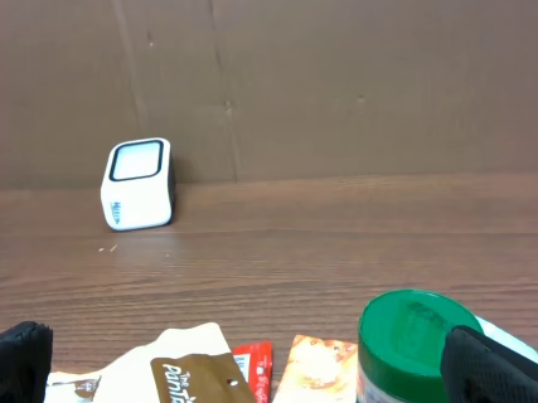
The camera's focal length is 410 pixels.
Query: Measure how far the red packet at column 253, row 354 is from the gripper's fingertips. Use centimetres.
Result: approx. 24.2 centimetres
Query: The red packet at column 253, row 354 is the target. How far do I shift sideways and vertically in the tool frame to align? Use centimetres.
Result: right: 0.3 centimetres and down: 17.5 centimetres
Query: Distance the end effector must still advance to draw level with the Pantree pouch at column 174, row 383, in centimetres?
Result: approx. 13.2 centimetres
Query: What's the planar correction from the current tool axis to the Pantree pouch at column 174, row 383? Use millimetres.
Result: left: 52 millimetres and down: 167 millimetres
